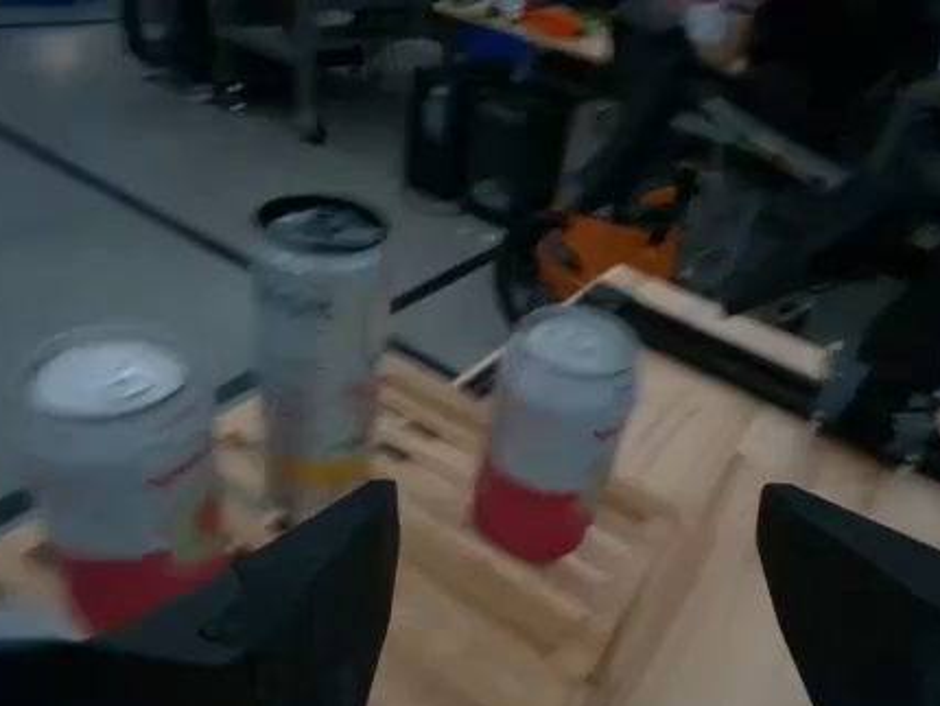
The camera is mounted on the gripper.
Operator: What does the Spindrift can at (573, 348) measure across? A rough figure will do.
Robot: 59 millimeters
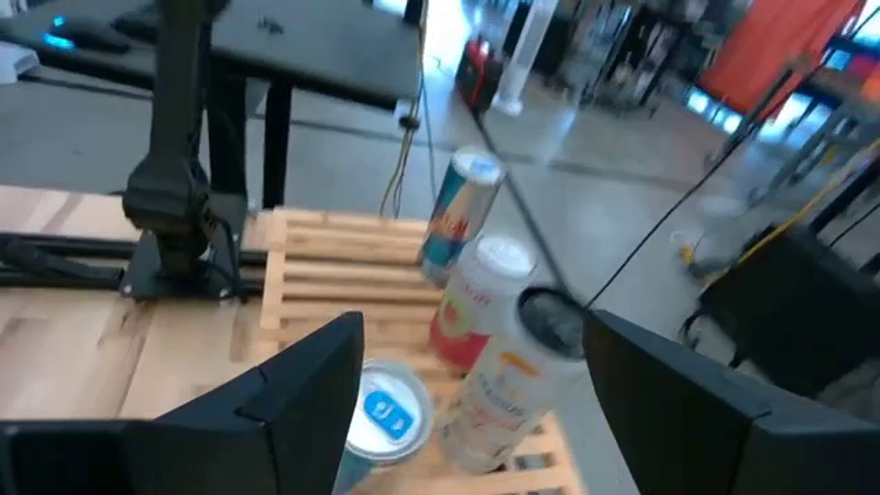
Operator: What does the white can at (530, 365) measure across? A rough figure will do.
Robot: 52 millimeters
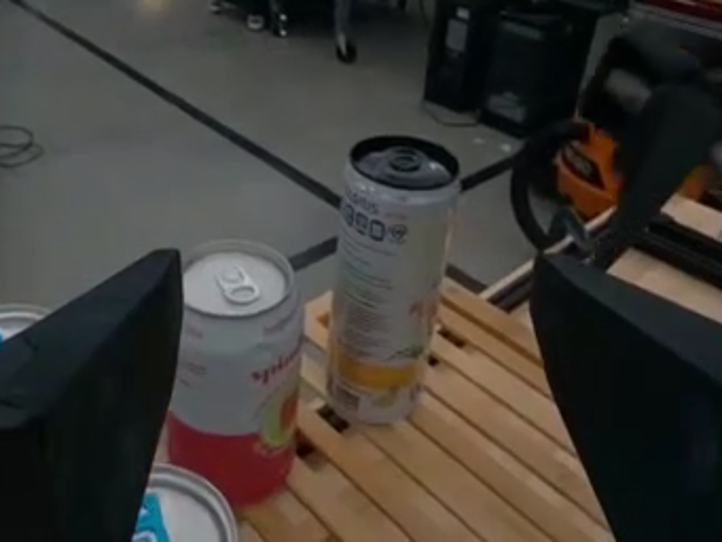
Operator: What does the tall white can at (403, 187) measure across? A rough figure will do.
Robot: 51 millimeters
